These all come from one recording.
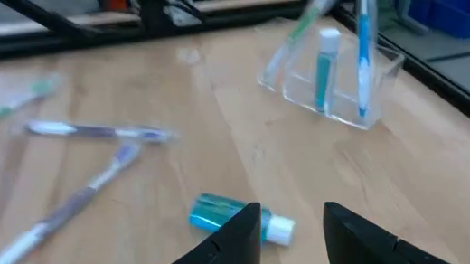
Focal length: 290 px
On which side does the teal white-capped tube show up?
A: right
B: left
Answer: A
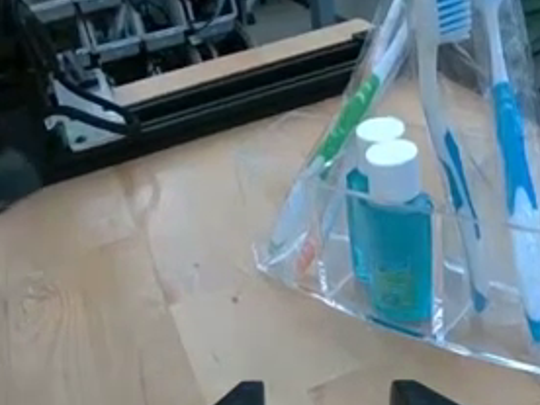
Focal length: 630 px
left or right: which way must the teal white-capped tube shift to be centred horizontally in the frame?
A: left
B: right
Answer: A
